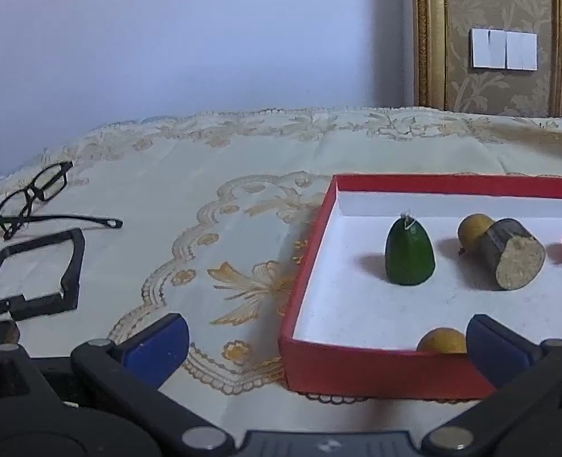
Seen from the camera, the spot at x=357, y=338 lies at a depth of 8.3 inches.
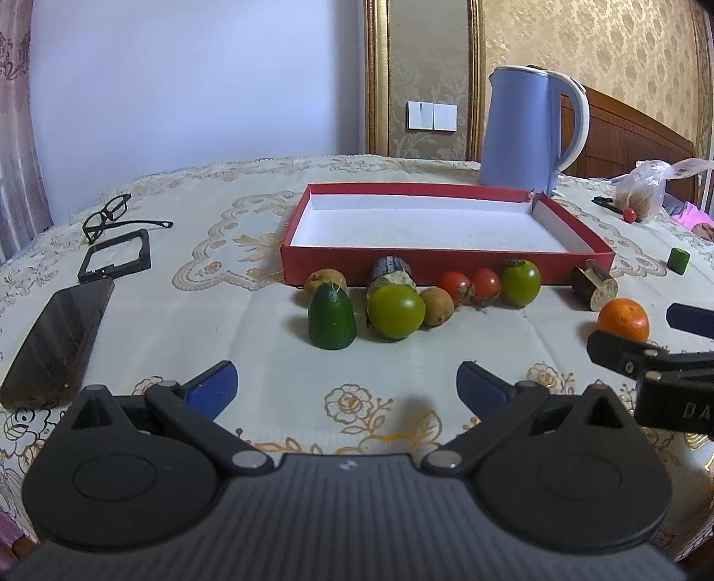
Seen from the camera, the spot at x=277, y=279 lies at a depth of 10.8 inches.
